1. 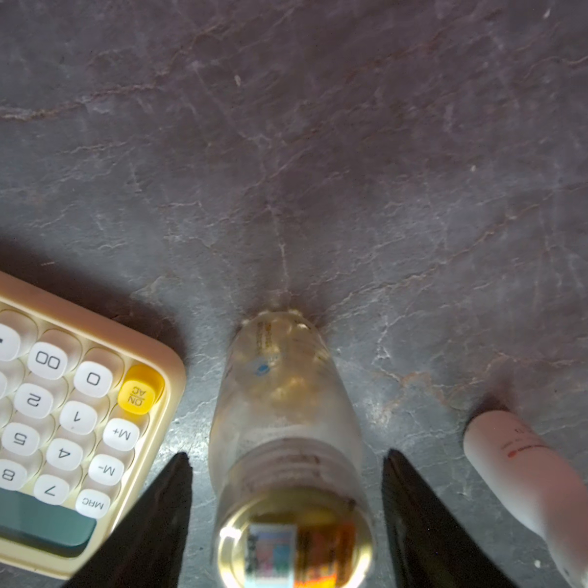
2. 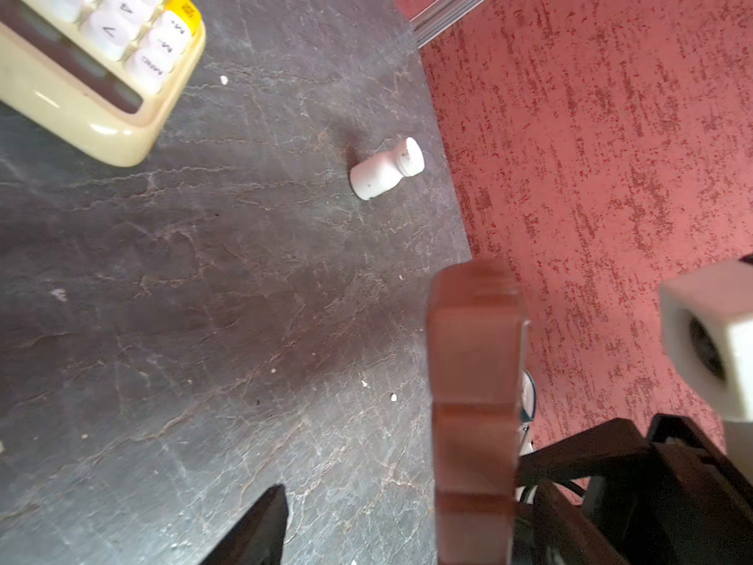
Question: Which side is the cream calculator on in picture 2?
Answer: left

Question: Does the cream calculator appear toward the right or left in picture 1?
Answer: left

